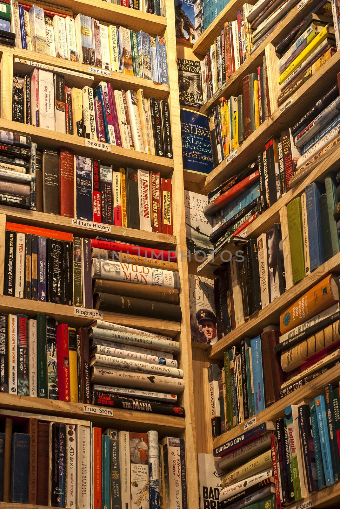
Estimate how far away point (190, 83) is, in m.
3.51
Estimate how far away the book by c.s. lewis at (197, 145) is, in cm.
334.4
